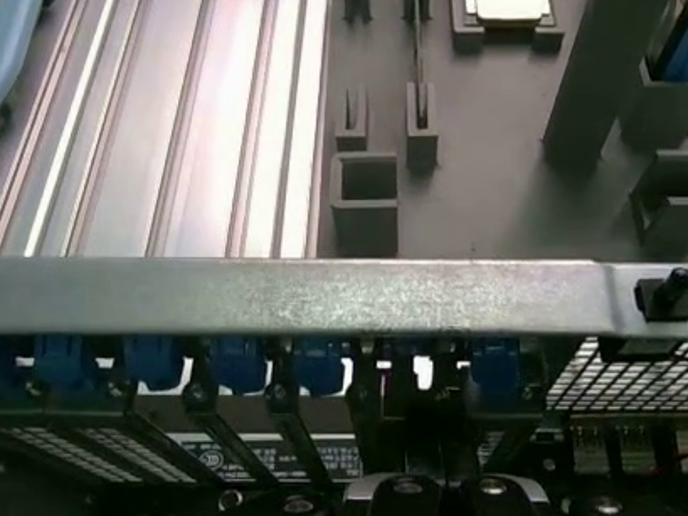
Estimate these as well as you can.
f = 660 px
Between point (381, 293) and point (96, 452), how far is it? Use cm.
Looks like 12.2 cm.

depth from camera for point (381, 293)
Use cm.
Depth: 13.3 cm.

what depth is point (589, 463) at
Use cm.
The camera is 24.2 cm from point (589, 463).

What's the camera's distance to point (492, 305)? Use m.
It's 0.130 m away.

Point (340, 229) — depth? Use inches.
Depth: 12.1 in.

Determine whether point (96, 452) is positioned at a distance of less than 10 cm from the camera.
No.

